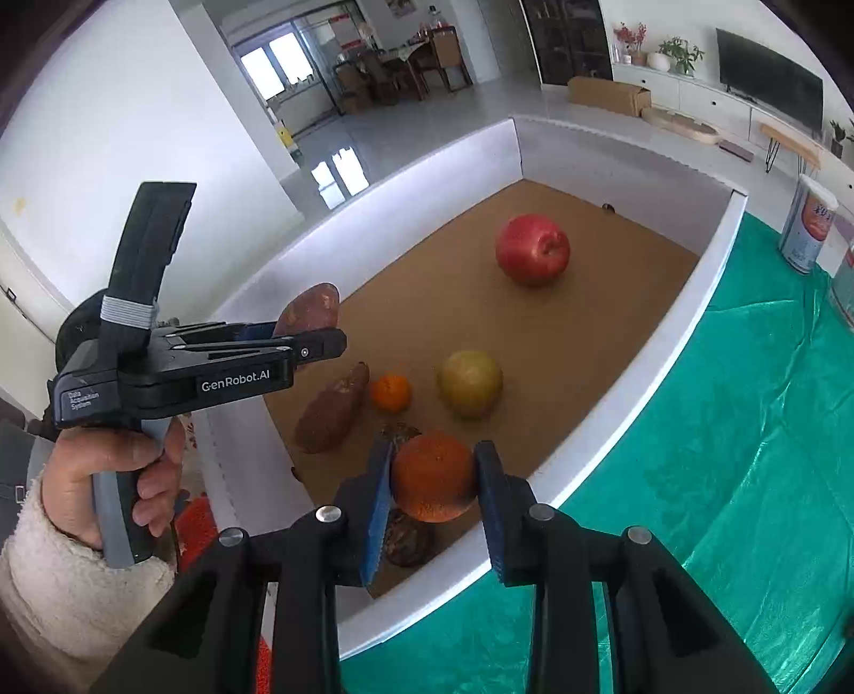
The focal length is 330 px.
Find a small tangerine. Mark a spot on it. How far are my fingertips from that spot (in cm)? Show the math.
Where the fingertips would meet: pixel (434, 458), depth ~ 12.9 cm
Small tangerine: pixel (391, 394), depth ~ 25.3 cm
Forward = object depth - fingertip depth = 25.3 - 12.9 = 12.4 cm
Right of the fingertips ~ -3.3 cm
Down from the fingertips ~ -1.5 cm
Straight-line distance = sqrt(forward**2 + right**2 + down**2) = sqrt(12.4**2 + (-3.3)**2 + (-1.5)**2) = 12.9 cm
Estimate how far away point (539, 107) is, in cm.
196.8
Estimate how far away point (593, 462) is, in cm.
11.8
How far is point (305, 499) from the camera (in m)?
0.243
